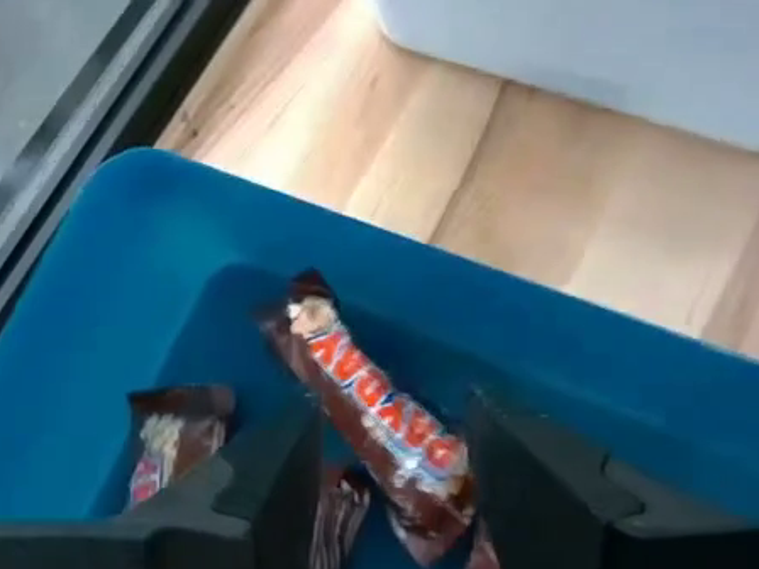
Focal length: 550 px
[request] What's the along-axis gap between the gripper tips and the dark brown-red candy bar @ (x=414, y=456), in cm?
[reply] 3.4 centimeters
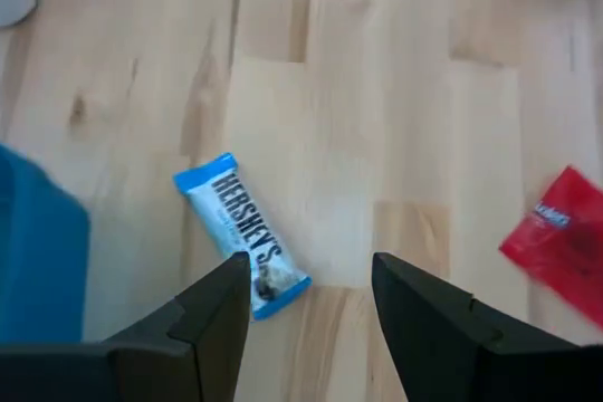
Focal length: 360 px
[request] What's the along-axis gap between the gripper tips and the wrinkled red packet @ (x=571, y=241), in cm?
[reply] 7.9 centimeters
